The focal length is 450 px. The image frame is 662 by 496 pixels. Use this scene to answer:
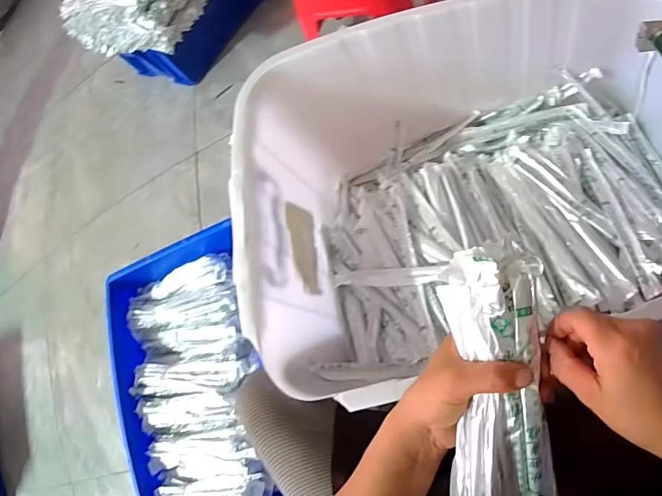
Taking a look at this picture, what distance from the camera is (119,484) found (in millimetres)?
1081

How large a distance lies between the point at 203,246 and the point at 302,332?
36.6 centimetres

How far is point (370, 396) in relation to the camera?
468 mm

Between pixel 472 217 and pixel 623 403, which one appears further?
pixel 472 217

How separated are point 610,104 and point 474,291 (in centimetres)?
77.6

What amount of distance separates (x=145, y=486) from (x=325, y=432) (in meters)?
0.577

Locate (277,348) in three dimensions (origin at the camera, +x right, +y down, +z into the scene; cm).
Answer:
(-7.0, 12.2, 55.5)

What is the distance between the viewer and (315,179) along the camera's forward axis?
0.833 m

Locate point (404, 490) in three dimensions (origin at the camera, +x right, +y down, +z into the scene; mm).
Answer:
(45, 176, 293)

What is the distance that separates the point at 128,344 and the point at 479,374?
876mm

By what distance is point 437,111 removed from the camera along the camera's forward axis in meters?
0.814

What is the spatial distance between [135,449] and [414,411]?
2.549 feet

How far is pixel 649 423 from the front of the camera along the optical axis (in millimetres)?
198

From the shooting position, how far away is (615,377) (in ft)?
0.688

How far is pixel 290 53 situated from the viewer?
2.038ft

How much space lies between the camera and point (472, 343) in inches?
10.76

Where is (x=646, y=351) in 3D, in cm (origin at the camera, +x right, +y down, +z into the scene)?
(17.5, 5.7, 20.4)

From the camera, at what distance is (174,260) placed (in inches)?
36.79

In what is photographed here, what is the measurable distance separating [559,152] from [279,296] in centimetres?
48.9
